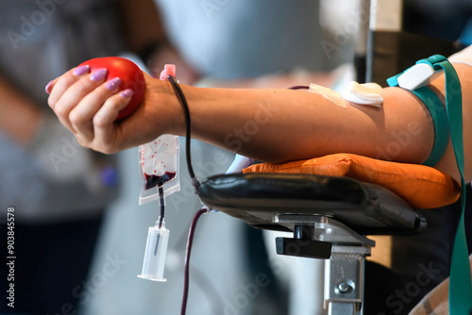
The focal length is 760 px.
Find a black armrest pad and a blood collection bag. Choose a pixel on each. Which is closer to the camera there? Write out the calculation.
Black armrest pad: pixel (310, 200), depth ≈ 79.9 cm
Blood collection bag: pixel (159, 168), depth ≈ 94.3 cm
Compare the depths: 79.9 < 94.3
Closer: black armrest pad
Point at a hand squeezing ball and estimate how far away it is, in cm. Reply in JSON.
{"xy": [126, 77], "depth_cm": 82.9}
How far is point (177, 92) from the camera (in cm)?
86.1
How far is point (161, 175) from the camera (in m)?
0.943
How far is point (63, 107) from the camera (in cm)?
82.9
